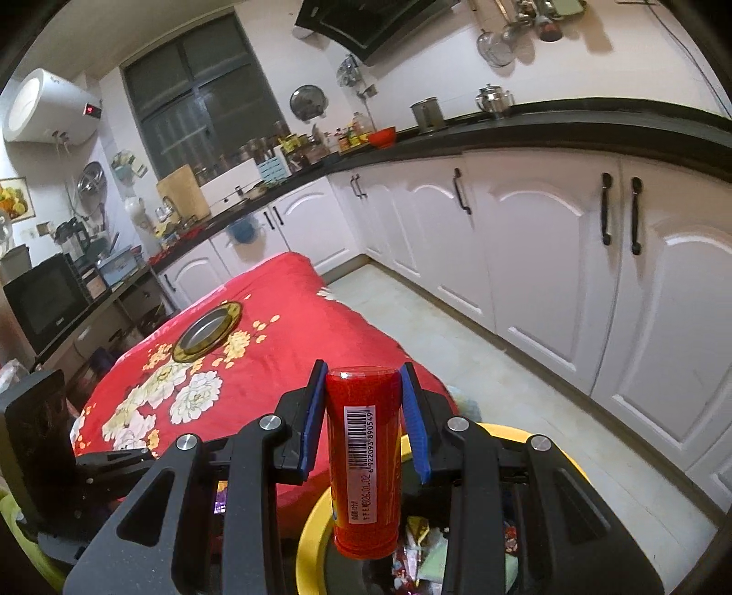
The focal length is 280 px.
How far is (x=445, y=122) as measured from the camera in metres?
1.092

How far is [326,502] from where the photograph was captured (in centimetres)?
21.8

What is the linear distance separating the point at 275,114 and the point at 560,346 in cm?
238.8

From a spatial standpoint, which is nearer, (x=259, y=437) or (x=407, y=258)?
(x=259, y=437)

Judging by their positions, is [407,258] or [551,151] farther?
[407,258]

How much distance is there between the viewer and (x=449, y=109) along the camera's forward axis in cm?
111.5

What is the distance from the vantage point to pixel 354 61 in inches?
58.17

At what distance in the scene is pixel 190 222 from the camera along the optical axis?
1.791 metres

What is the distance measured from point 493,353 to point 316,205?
131.8 centimetres

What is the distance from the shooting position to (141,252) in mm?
1423

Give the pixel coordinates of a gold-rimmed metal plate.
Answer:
(207, 327)

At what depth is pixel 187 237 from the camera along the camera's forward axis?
4.823 feet

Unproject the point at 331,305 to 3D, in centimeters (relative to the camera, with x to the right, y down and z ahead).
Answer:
(-5.2, 0.9, 43.8)

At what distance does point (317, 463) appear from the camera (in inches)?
9.03

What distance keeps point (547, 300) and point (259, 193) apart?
1.909m

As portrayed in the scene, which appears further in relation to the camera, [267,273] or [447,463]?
[267,273]

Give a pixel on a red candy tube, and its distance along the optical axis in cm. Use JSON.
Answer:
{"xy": [363, 462], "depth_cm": 9.9}

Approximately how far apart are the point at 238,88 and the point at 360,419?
8.581ft

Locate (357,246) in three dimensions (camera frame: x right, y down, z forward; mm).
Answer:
(-47, -362, 1851)
